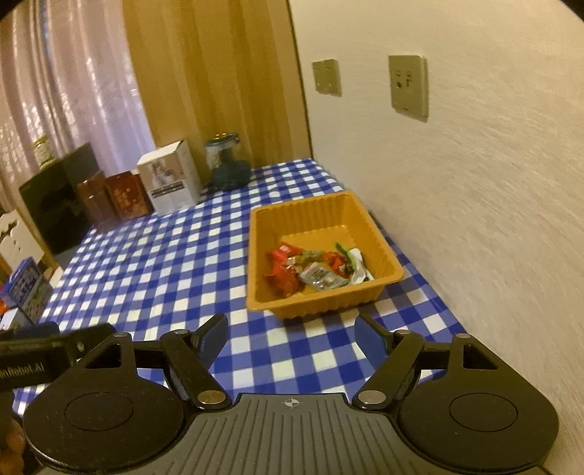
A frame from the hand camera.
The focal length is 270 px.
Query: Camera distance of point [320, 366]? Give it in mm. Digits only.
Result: 324
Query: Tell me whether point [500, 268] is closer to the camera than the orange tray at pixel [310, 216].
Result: Yes.
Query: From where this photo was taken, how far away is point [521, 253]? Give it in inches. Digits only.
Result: 7.9
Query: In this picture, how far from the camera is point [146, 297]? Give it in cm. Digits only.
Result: 48.7
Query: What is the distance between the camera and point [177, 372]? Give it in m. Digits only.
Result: 0.066
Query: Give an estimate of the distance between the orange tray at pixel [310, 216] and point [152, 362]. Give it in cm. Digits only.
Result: 49.1
